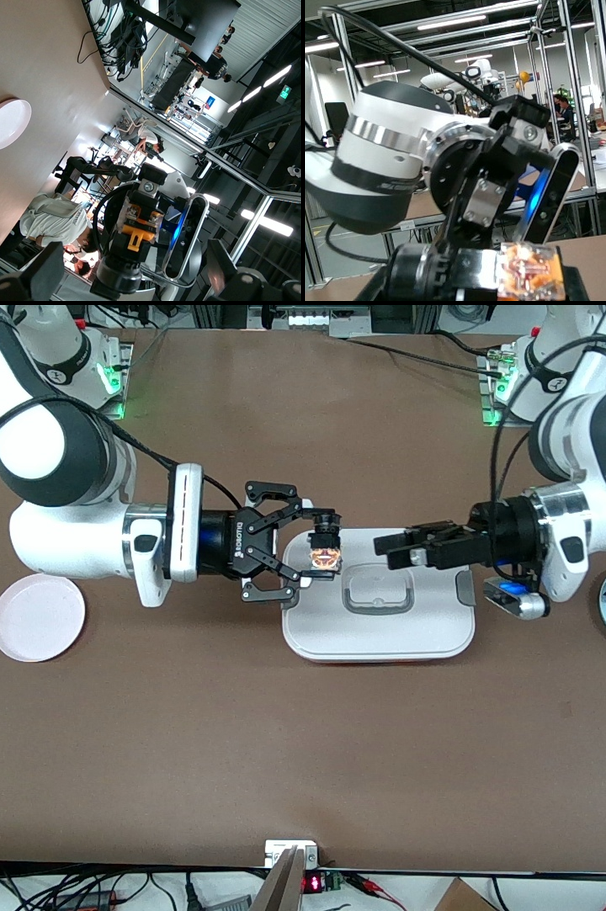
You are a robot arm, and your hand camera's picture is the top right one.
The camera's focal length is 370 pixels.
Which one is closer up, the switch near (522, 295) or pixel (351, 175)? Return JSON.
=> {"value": "switch near (522, 295)"}
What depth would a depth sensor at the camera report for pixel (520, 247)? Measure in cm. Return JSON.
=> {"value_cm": 15.0}
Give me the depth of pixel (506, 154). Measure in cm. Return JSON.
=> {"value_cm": 28.5}
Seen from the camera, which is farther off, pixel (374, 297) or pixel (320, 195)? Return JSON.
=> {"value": "pixel (320, 195)"}
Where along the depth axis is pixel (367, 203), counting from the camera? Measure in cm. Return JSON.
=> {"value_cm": 36.4}
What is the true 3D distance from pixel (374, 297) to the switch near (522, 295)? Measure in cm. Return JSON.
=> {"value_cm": 5.2}
